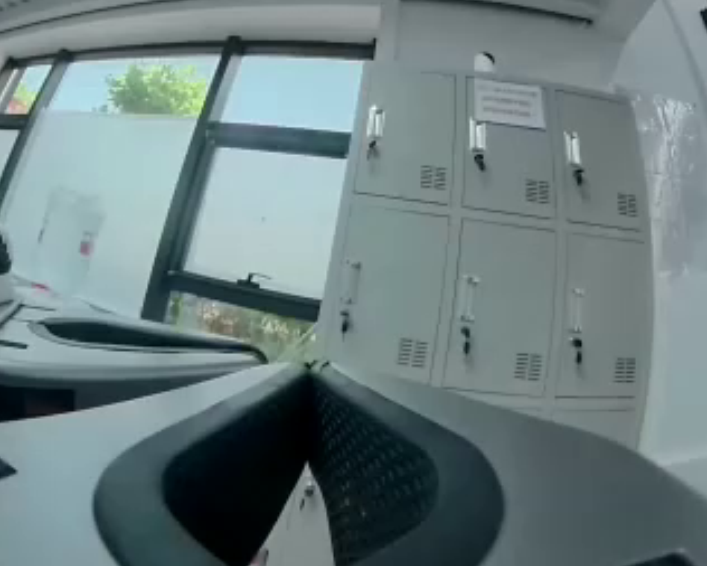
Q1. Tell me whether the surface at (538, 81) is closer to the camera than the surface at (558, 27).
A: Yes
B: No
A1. A: Yes

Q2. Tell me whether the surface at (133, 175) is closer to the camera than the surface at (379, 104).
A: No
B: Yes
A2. A: No

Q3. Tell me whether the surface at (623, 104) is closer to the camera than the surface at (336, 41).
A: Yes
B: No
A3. A: Yes

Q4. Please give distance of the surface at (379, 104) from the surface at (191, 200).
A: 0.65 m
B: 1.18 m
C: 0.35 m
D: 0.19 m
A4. B: 1.18 m

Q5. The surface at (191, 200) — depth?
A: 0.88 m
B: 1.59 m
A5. B: 1.59 m

